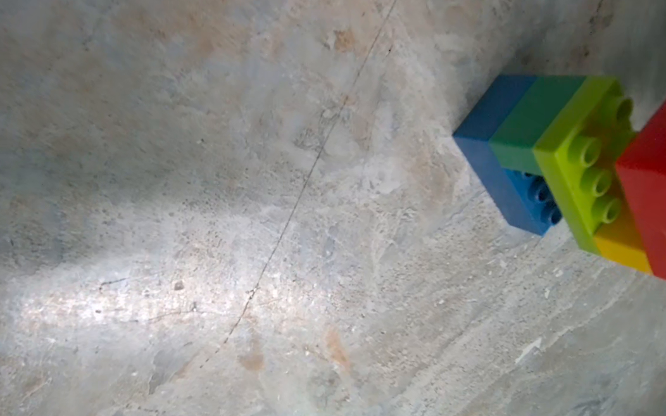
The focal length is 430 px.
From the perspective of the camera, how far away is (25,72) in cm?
11.5

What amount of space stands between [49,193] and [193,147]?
0.05 metres

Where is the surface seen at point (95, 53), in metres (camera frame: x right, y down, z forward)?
(-0.070, -0.042, 0.123)

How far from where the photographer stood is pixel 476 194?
0.701 ft

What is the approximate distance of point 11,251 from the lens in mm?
121

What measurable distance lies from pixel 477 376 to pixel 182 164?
204 millimetres

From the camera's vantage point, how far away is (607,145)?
17.7 cm

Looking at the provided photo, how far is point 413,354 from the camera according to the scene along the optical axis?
0.22 m

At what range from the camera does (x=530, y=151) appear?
17.5cm

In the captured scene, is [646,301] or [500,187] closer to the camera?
[500,187]

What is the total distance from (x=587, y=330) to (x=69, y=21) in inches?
12.65

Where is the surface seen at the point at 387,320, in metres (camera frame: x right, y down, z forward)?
(0.025, 0.052, 0.208)

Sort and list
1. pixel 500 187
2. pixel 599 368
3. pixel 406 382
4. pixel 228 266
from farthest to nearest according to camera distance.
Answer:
pixel 599 368
pixel 406 382
pixel 500 187
pixel 228 266

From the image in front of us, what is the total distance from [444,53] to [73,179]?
0.14 m

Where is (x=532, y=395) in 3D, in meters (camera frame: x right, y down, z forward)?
(0.129, 0.116, 0.287)

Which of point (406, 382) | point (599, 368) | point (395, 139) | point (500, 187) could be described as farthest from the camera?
point (599, 368)

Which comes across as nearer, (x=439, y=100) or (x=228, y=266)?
(x=228, y=266)

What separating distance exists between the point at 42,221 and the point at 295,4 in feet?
0.35

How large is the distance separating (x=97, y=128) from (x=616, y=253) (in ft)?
0.65

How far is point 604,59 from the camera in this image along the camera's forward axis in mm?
230

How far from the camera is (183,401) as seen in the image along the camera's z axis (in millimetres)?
162

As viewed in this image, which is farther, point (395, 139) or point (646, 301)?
point (646, 301)

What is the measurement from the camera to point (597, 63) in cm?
22.9
